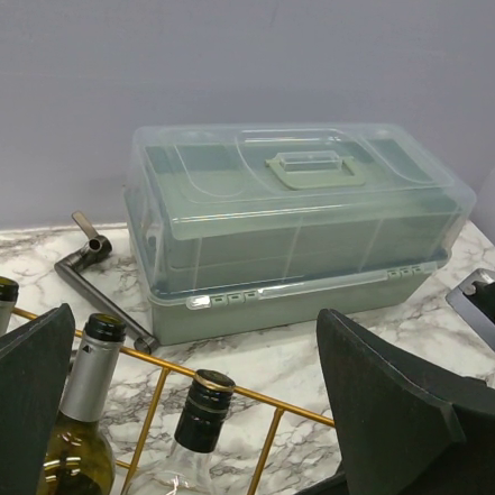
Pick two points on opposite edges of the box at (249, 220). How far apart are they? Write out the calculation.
Actual size ≈ 42.1 cm
Edges: (132, 240), (464, 184)
Size in pixels = sqrt((464 - 132)^2 + (240 - 184)^2) = 337 px
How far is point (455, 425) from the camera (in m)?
0.066
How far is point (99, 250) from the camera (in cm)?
62.1
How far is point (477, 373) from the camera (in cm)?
61.3
